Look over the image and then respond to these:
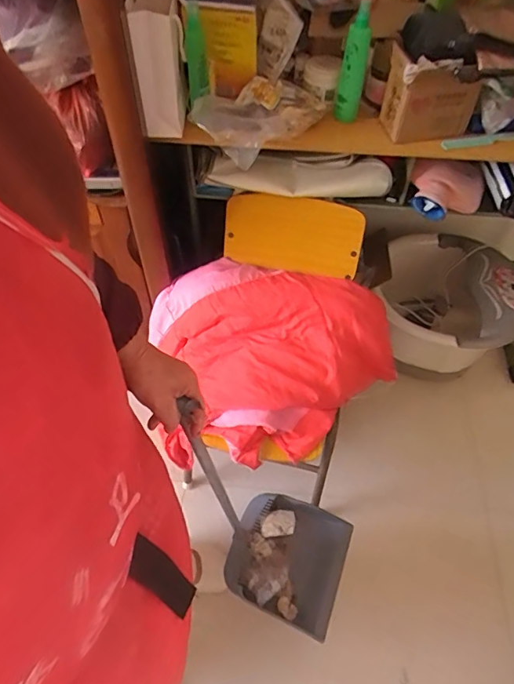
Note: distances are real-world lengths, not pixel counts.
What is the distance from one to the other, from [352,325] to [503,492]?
0.962 m

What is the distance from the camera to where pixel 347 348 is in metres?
1.041

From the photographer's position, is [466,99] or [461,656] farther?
[461,656]

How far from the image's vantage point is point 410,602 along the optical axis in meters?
1.169

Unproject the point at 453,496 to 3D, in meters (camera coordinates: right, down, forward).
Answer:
(0.538, 0.420, 1.342)

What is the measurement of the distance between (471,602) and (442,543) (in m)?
0.143

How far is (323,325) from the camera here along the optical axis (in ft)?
3.388

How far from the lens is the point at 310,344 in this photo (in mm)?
1029

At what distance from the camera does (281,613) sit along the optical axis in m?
0.984

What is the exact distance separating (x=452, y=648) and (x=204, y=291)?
0.959 metres

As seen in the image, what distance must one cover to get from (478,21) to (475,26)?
0.084 ft

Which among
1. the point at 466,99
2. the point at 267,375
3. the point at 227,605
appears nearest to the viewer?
the point at 466,99

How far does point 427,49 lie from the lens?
0.749 m

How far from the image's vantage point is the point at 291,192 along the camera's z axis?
3.230 ft

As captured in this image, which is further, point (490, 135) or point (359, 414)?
point (359, 414)

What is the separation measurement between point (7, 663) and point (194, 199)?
104.3 cm

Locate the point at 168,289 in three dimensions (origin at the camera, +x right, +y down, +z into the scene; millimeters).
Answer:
(-210, -125, 1129)

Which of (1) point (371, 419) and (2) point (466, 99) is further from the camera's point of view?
(1) point (371, 419)

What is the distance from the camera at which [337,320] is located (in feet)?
3.385

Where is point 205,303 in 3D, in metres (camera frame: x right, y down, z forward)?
(-0.112, -0.084, 1.052)

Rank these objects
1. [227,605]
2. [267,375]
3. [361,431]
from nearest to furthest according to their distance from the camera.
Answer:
[267,375]
[227,605]
[361,431]

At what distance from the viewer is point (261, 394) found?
1.004m

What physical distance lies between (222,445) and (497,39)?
86.7 centimetres
